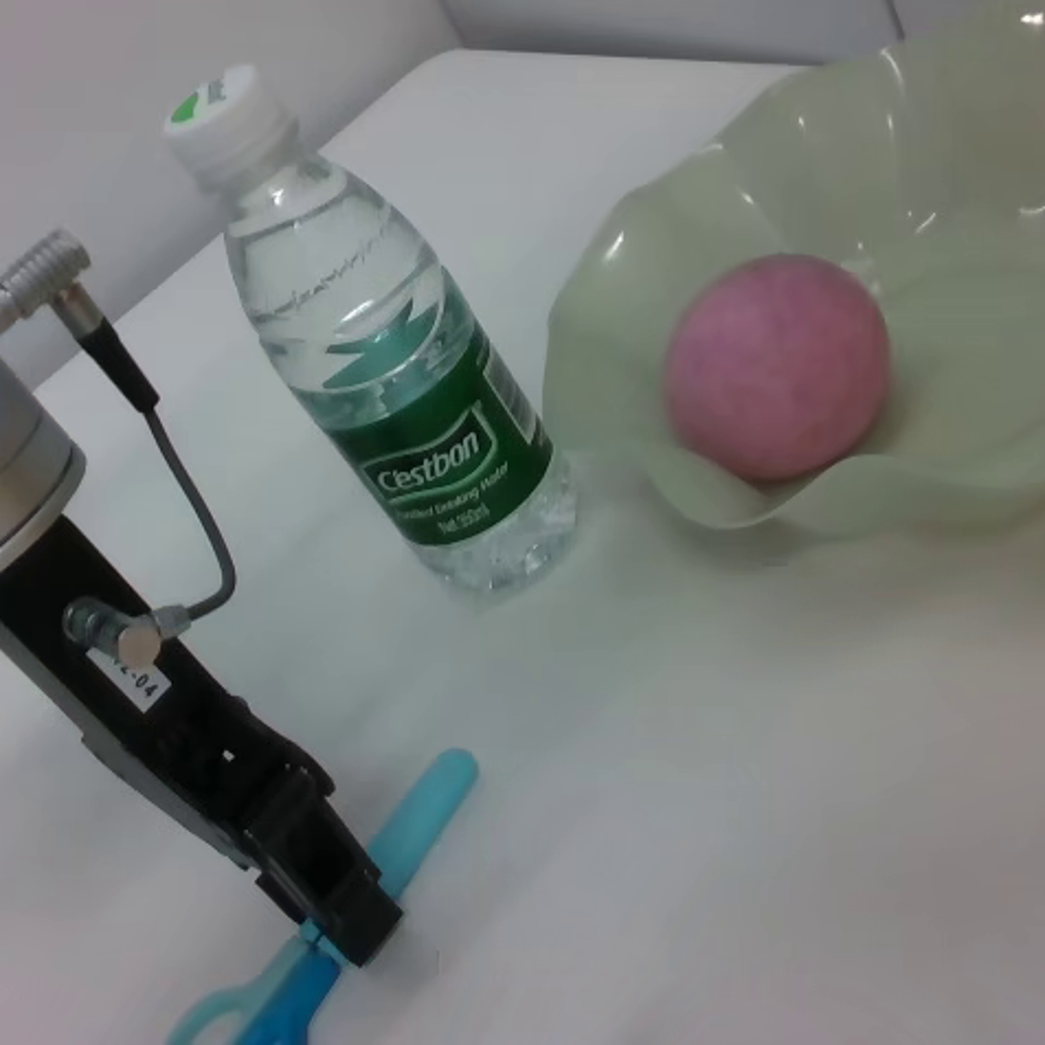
[INFO] breadth of the bottle: 2.3 in
[INFO] max dimension of the bottle: 7.1 in
[INFO] measured distance the scissors seen at column 420, row 822 to the bottle seen at column 396, row 411: 4.6 in
[INFO] the bottle range from camera: 15.2 in
